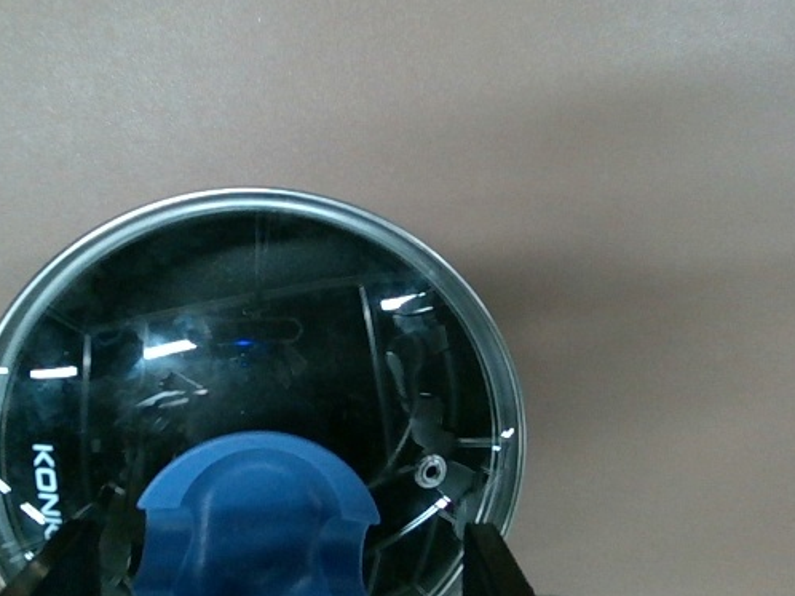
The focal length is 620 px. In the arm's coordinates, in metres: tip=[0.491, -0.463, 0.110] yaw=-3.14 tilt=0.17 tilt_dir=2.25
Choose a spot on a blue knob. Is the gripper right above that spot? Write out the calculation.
Blue knob: at (257, 547)
Going straight down, the gripper lands at: (283, 535)
Gap right in the image ~ -0.007 m
Gap up in the image ~ 0.006 m
Image right, in the arm's axes = (cos(yaw), sin(yaw)) = (cos(-3.14), sin(-3.14)) = (-1.000, -0.002)
Image up, in the arm's axes = (-sin(yaw), cos(yaw)) = (0.002, -1.000)
Move = gap right * image right + gap up * image up = -0.007 * (-1.000, -0.002) + 0.006 * (0.002, -1.000) = (0.007, -0.006) m
Target = tip + move = (0.491, -0.463) + (0.007, -0.006) = (0.498, -0.469) m
Distance to move = sqrt(0.007**2 + (-0.006)**2) = 0.009 m
Lined up (within 0.02 m)? 0.009 < 0.02, so yes
